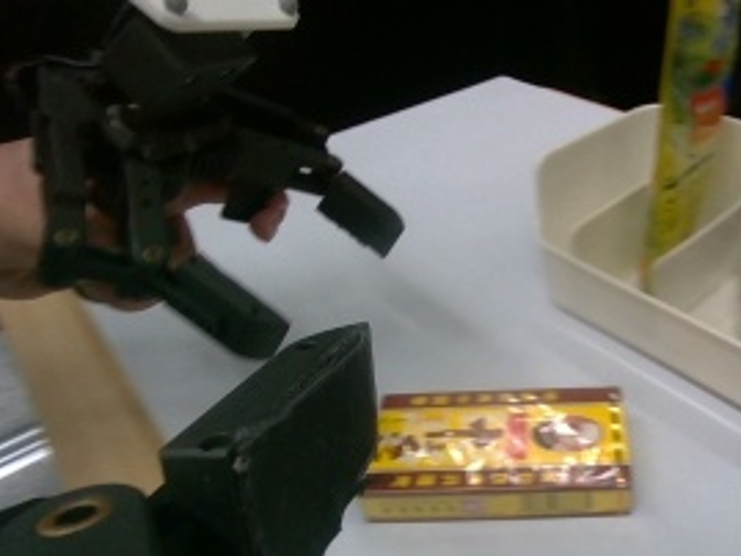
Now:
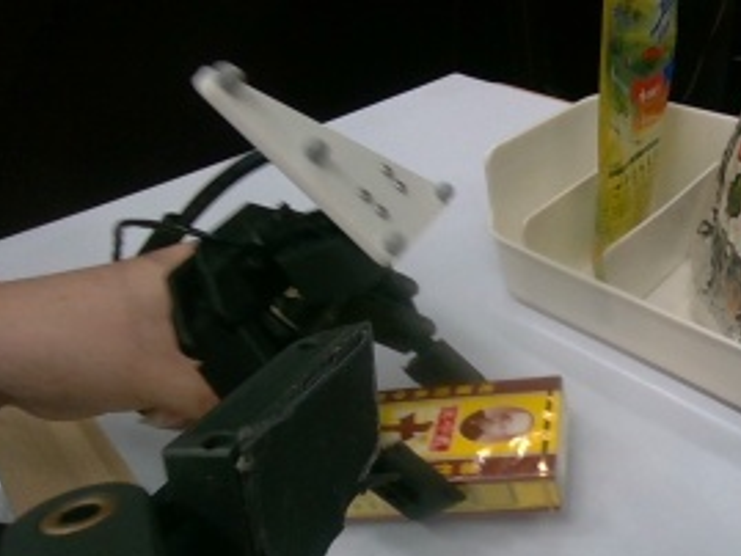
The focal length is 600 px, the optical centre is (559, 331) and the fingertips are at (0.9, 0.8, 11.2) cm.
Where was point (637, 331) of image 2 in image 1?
[681, 346]
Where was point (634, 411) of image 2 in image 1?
[674, 427]
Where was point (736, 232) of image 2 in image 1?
out of view
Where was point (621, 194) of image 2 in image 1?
[673, 207]
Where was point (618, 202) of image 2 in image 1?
[670, 216]
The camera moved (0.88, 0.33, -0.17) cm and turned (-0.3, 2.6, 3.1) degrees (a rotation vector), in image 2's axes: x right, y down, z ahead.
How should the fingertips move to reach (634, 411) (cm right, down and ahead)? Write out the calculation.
Same point in image 1: (674, 427)
Lens distortion: small
Without the rotation = (674, 427) rotated by (0.3, -2.6, -3.1) degrees = (651, 417)
Parallax in x = 651 - 634 = 17 px
Pixels from centre = 651 - 559 = 92 px
Depth = (focal length * move right - pixels from centre * move ahead) / parallax = (600 * 0.88 - 92 * (-0.17)) / 17 = (528 - (-15.64)) / 17 = 543.64 / 17 = 32.0 cm
Right of the camera = (x - centre x) * depth / focal length = (634 - 559) * 32.0 / 600 = 4.0 cm
Down from the camera = (y - centre y) * depth / focal length = (411 - 331) * 32.0 / 600 = 4.3 cm
Offset = (right, down, depth) - fingertips = (4.0, 4.3, 32.0) - (0.9, 0.8, 11.2) = (3.1, 3.5, 20.8) cm
Between the fingers? no
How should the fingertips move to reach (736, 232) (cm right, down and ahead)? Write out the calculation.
Same point in image 1: out of view, so can't triangulate
Depth: about 31.1 cm
Right of the camera = (x - centre x) * depth / focal length = (736 - 559) * 31.1 / 600 = 9.2 cm
Down from the camera = (y - centre y) * depth / focal length = (232 - 331) * 31.1 / 600 = -5.1 cm
Offset = (right, down, depth) - fingertips = (9.2, -5.1, 31.1) - (0.9, 0.8, 11.2) = (8.3, -5.9, 19.9) cm
Between the fingers? no
